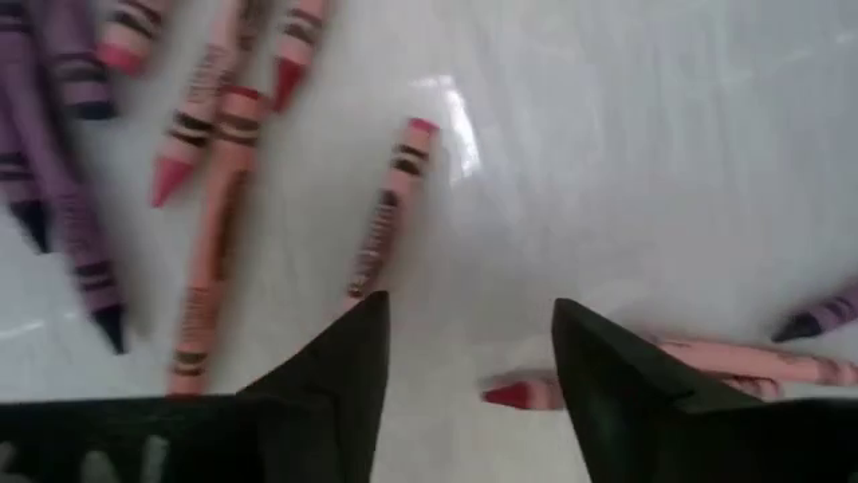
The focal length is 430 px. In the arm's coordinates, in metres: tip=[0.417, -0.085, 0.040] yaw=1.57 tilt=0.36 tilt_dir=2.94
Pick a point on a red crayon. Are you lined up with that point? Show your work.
Red crayon: pixel (522, 393)
Where the gripper would land: (467, 308)
Error right in the picture ≈ 0.016 m
Error up in the picture ≈ -0.024 m
Picture right, in the arm's axes = (cos(yaw), sin(yaw)) = (cos(1.57), sin(1.57)) = (0.001, 1.000)
Picture up, in the arm's axes = (-sin(yaw), cos(yaw)) = (-1.000, 0.001)
Move = error right · picture right + error up · picture up = 0.016 · (0.001, 1.000) + (-0.024) · (-1.000, 0.001) = (0.024, 0.016) m
Goal = tip + move = (0.417, -0.085) + (0.024, 0.016) = (0.441, -0.069) m
Length of the move = √(0.024² + 0.016²) = 0.029 m
Lined up (within 0.02 m)? 0.029 ≥ 0.02, so no
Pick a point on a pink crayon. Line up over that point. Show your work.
Pink crayon: pixel (386, 212)
Where the gripper would land: (467, 308)
Error right in the picture ≈ -0.022 m
Error up in the picture ≈ 0.026 m
Picture right, in the arm's axes = (cos(yaw), sin(yaw)) = (cos(1.57), sin(1.57)) = (0.001, 1.000)
Picture up, in the arm's axes = (-sin(yaw), cos(yaw)) = (-1.000, 0.001)
Move = error right · picture right + error up · picture up = -0.022 · (0.001, 1.000) + 0.026 · (-1.000, 0.001) = (-0.026, -0.022) m
Goal = tip + move = (0.417, -0.085) + (-0.026, -0.022) = (0.391, -0.107) m
Length of the move = √((-0.026)² + (-0.022)²) = 0.034 m
Lined up before the move (within 0.02 m)? 0.034 ≥ 0.02, so no
